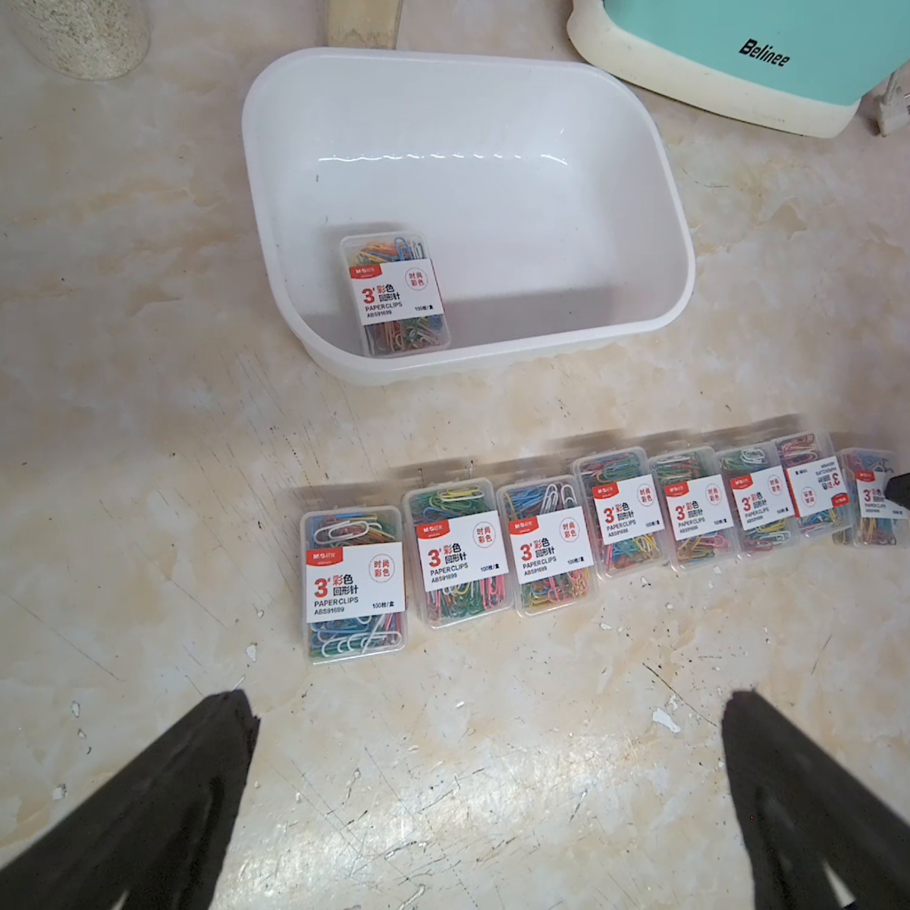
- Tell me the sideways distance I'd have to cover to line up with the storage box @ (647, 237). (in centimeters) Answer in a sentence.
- Measured left/right from the fingertips, the storage box @ (647, 237) sits 11 cm right.
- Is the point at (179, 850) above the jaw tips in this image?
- No.
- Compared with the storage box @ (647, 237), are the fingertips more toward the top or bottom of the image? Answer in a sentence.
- The fingertips are nearer the bottom of the image than the storage box @ (647, 237).
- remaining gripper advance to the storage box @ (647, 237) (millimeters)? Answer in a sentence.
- The approach depth from the fingertips to the storage box @ (647, 237) is about 290 mm.
